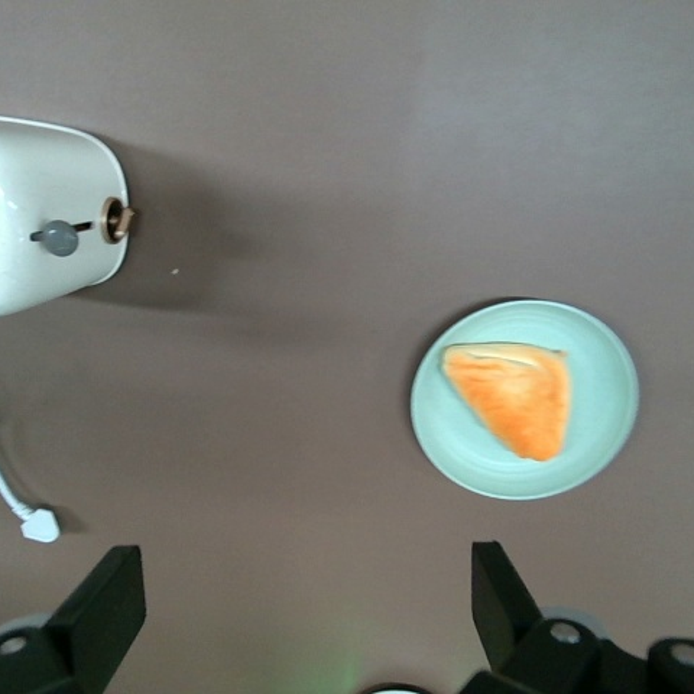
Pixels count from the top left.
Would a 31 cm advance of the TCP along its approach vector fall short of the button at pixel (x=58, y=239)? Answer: No.
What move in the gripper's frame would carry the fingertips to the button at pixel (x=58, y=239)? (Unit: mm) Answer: 186 mm to the left, 98 mm up and 231 mm forward.
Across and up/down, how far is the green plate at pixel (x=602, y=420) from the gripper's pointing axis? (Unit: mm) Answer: 246 mm to the right and 61 mm down.
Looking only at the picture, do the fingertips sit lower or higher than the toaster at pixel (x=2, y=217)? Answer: Lower.
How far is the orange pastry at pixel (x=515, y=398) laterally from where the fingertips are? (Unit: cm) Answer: 15.3 cm to the right.
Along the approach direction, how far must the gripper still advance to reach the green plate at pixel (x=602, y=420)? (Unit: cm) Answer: 36.1 cm.
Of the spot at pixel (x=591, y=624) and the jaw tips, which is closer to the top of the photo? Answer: The jaw tips.
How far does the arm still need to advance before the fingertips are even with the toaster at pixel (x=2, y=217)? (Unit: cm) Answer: 21.4 cm.
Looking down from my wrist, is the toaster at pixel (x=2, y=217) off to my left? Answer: Yes.
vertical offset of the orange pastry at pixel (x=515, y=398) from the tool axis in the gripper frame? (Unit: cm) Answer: 3.2 cm down.
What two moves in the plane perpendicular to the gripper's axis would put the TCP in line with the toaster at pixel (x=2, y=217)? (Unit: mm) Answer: 213 mm to the left and 111 mm up.
